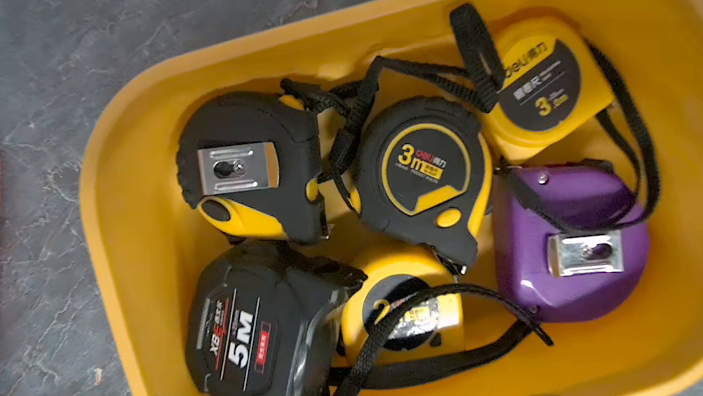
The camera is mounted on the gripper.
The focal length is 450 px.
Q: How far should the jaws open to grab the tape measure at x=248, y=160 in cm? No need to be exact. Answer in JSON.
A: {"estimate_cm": 6}
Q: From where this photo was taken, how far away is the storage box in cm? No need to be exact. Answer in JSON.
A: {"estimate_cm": 20}
